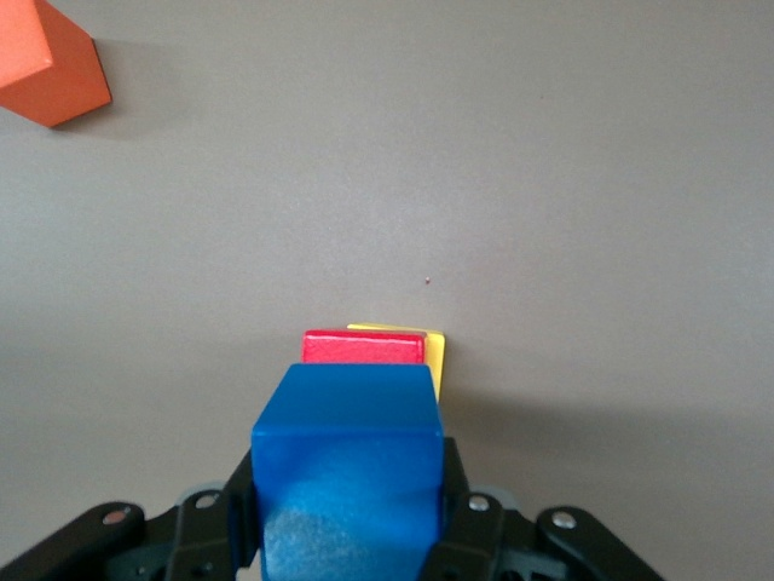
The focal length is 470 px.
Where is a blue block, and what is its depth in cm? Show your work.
Location: (347, 436)
Endpoints: (254, 472), (442, 472)
Apparent span = 442 − 254 = 188 px
True span ≈ 5.1 cm
Distance = focal length × true span ÷ apparent span = 470 × 5.1 ÷ 188 = 12.8 cm
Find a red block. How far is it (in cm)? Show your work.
Location: (323, 345)
Endpoints: (303, 345), (425, 347)
Apparent span = √((425 − 303)² + (347 − 345)²) = 122 px
True span ≈ 4.9 cm
Distance = focal length × true span ÷ apparent span = 470 × 4.9 ÷ 122 = 18.9 cm
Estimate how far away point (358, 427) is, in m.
0.127
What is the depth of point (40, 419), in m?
0.299
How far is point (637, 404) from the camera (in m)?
0.263
